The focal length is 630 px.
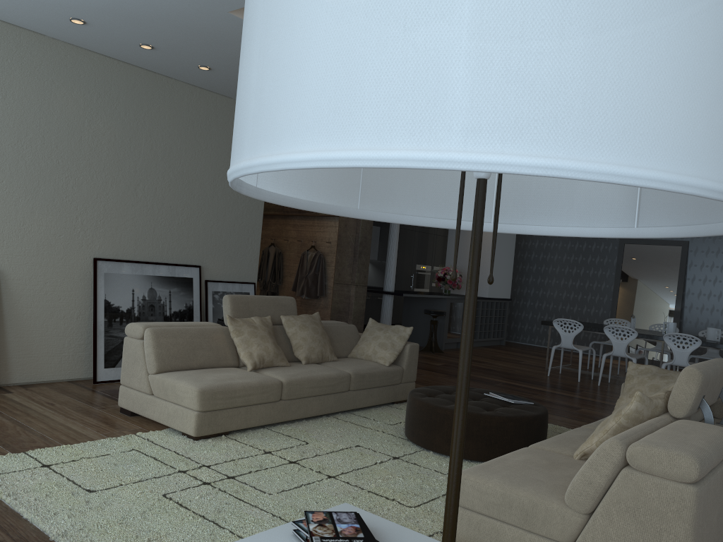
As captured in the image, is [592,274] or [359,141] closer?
[359,141]

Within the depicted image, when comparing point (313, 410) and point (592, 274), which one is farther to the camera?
point (592, 274)

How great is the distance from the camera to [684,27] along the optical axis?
55cm

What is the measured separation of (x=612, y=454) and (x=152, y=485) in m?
2.30

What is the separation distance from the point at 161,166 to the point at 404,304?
593 centimetres

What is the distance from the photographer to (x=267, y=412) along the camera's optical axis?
4.62 meters

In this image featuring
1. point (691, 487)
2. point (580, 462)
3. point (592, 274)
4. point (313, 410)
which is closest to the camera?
point (691, 487)

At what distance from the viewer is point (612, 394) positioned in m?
7.74

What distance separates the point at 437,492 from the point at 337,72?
3.38 metres

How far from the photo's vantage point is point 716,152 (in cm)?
57

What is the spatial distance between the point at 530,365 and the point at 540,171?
961 centimetres

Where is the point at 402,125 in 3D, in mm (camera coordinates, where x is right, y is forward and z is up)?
(36, 562, 130)

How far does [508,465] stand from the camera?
2.99 metres

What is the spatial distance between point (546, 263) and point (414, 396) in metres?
9.01

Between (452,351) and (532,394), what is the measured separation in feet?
11.6

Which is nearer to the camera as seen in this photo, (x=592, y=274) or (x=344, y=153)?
(x=344, y=153)

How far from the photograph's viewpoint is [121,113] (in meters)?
5.90

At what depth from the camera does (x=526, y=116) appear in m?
0.54

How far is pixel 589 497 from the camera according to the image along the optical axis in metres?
2.48

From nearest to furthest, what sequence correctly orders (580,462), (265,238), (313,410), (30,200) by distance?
(580,462) → (313,410) → (30,200) → (265,238)

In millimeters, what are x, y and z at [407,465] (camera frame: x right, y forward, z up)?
(295, 4053, -1259)

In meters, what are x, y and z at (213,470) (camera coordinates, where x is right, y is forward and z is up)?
(-0.85, 3.61, -1.15)

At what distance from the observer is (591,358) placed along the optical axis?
11584 millimetres
